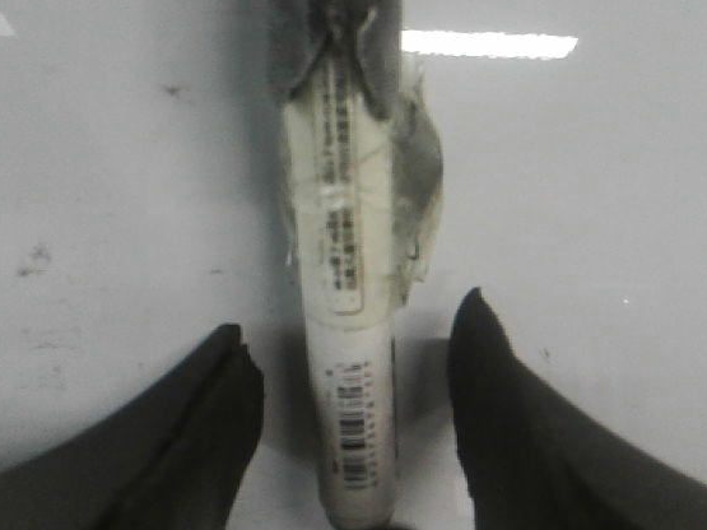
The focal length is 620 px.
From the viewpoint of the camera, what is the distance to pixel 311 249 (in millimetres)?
96

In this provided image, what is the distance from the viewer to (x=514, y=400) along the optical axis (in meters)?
0.093

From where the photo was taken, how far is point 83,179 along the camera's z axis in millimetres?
112

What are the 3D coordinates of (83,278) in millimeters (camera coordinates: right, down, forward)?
(-51, 2, 118)

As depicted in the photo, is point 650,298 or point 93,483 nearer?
point 93,483

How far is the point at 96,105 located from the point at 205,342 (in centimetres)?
4.6

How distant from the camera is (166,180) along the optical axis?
11.3cm

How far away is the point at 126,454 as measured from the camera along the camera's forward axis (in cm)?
7.7

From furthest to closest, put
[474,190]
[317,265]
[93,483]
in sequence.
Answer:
[474,190] > [317,265] > [93,483]

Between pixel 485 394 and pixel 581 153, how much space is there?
0.159 ft

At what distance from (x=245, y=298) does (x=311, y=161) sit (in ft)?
0.134

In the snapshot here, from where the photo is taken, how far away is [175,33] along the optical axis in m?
0.105

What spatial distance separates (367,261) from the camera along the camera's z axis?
3.75 inches

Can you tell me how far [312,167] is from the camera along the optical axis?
0.297 ft

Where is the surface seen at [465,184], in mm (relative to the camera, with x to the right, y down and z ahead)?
(21, -15, 117)

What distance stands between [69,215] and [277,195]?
0.124 ft

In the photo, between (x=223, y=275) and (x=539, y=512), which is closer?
(x=539, y=512)

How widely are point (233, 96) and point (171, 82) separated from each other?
1.1 cm

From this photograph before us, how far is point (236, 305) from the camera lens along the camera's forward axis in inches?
4.81

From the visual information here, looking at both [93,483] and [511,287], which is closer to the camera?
[93,483]

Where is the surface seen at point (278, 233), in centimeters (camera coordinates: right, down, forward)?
(-1.4, -0.6, 11.8)

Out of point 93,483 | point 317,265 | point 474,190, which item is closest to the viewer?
point 93,483

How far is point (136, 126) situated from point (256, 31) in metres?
0.027
